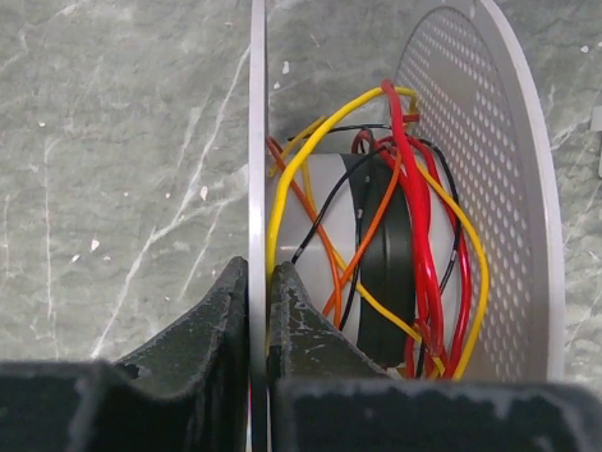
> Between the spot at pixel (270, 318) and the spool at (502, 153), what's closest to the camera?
the spot at pixel (270, 318)
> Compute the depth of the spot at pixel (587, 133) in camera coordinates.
~32.2 cm
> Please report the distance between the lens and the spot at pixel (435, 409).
~3.4 cm
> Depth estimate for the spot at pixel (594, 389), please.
~33.7 cm
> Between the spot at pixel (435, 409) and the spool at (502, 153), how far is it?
~12.6 cm
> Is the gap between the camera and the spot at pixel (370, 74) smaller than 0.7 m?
yes
